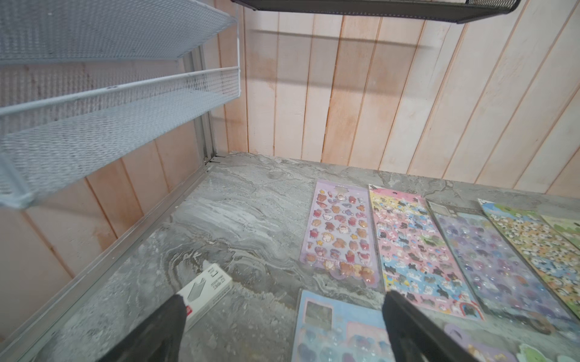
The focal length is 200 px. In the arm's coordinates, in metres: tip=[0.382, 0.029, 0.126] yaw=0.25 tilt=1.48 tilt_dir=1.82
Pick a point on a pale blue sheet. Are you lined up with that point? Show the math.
Pale blue sheet: pixel (332, 326)
Where the gripper would land if it went straight down: below the image
Offset right in the image: about 0.048 m
Offset up in the image: about 0.042 m
Image right, in the arm's axes = (cos(yaw), sin(yaw)) = (cos(0.25), sin(0.25)) = (0.969, 0.247)
Image up, in the arm's axes = (-sin(yaw), cos(yaw)) = (-0.247, 0.969)
Move = offset right * image right + offset up * image up = 0.048 * (0.969, 0.247) + 0.042 * (-0.247, 0.969) = (0.036, 0.053) m
New position = tip + move = (0.382, 0.029) + (0.036, 0.053) = (0.418, 0.082) m
Length of the move = sqrt(0.036^2 + 0.053^2) = 0.064 m
Lined up (within 0.02 m)? 0.064 >= 0.02, so no
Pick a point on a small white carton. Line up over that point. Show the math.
Small white carton: pixel (207, 290)
Where the gripper would land if it went straight down: below the image
Offset right in the image: about -0.075 m
Offset up in the image: about 0.067 m
Image right, in the arm's axes = (cos(yaw), sin(yaw)) = (cos(0.25), sin(0.25)) = (0.969, 0.247)
Image up, in the arm's axes = (-sin(yaw), cos(yaw)) = (-0.247, 0.969)
Move = offset right * image right + offset up * image up = -0.075 * (0.969, 0.247) + 0.067 * (-0.247, 0.969) = (-0.089, 0.046) m
New position = tip + move = (0.382, 0.029) + (-0.089, 0.046) = (0.293, 0.075) m
Length of the move = sqrt((-0.089)^2 + 0.046^2) = 0.100 m
Lined up before the move (within 0.02 m)? 0.100 >= 0.02, so no
